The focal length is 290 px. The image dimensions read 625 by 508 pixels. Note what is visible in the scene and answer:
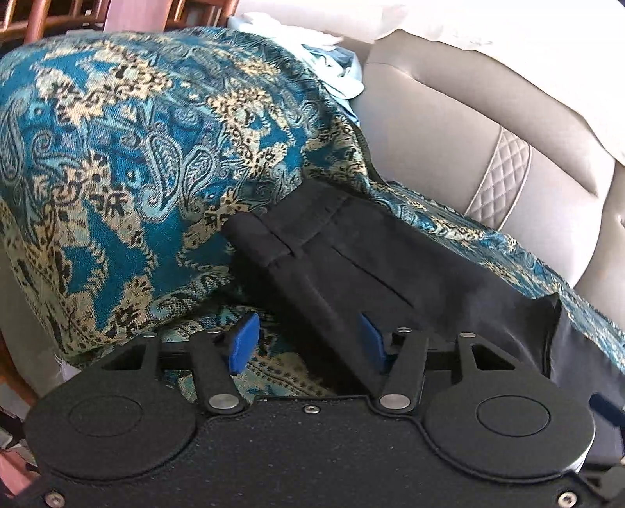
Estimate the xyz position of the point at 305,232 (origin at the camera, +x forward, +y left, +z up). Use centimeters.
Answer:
(23.8, 0.4, 1.2)

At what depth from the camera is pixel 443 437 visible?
4.5 centimetres

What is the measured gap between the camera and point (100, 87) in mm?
154

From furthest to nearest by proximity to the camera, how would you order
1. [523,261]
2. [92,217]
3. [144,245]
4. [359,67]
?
[359,67]
[523,261]
[144,245]
[92,217]

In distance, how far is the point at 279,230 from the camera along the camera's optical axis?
8.77 inches

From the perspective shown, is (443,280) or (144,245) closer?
(144,245)

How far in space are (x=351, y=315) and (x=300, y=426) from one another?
14.5 centimetres

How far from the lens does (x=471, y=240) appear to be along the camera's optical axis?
1.311 ft

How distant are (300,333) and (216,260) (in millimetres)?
100

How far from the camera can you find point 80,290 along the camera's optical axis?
0.13 metres

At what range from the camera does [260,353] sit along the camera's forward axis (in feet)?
0.58

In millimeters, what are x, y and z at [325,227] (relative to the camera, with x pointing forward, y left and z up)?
(252, -13, 17)

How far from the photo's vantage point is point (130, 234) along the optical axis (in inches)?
6.67

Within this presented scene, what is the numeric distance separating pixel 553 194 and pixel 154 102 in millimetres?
699

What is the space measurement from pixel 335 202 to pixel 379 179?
0.25m

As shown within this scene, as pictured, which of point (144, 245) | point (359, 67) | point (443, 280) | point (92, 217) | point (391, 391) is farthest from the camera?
point (359, 67)

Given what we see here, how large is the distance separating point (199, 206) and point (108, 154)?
93mm

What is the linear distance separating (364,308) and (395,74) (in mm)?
559

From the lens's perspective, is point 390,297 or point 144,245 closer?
point 144,245

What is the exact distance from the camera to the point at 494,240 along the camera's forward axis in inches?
16.72

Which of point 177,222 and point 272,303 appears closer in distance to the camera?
point 272,303

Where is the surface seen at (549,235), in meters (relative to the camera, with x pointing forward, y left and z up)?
(0.470, -0.513, 0.024)

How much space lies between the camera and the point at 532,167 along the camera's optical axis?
46.0 centimetres
